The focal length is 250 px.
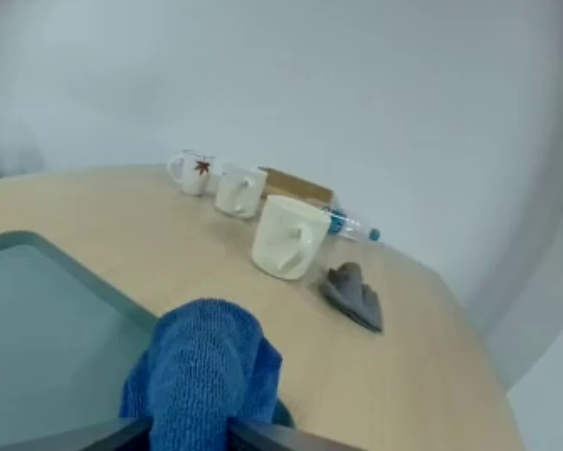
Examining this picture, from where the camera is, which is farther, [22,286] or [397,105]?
[397,105]

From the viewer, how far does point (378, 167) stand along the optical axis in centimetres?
77.8

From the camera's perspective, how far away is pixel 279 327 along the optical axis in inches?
9.13

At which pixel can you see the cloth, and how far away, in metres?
(205, 360), 0.095 metres

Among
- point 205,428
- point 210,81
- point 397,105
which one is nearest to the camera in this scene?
point 205,428

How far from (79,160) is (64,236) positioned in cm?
122.5

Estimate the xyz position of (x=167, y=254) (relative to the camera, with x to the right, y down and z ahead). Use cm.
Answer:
(-13.2, 3.1, 27.8)

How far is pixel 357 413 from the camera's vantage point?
0.17 meters

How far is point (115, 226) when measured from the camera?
0.984 feet

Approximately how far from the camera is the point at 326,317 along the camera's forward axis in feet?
0.93

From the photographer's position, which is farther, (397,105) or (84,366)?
(397,105)

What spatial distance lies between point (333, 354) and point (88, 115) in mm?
1447

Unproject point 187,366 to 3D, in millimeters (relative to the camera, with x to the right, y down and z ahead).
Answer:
(-35, 55, 86)

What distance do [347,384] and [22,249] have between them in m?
0.35

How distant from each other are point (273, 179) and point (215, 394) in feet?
2.40

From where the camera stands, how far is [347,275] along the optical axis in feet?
1.16

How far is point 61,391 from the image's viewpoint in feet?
0.28

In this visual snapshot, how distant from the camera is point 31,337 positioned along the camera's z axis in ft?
0.34
